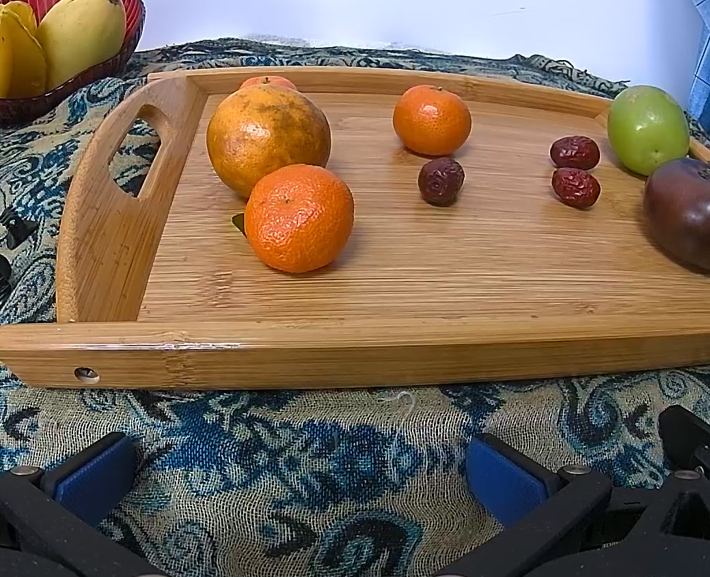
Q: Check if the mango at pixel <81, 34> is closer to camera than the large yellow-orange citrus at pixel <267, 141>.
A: no
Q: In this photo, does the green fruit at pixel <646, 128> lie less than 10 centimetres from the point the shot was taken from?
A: no
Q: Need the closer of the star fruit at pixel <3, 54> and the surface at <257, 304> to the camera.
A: the surface at <257, 304>
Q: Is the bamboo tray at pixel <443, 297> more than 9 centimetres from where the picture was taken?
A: yes
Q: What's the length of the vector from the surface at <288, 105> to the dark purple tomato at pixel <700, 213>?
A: about 19.4 centimetres
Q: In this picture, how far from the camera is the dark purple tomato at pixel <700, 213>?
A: about 19.9 centimetres
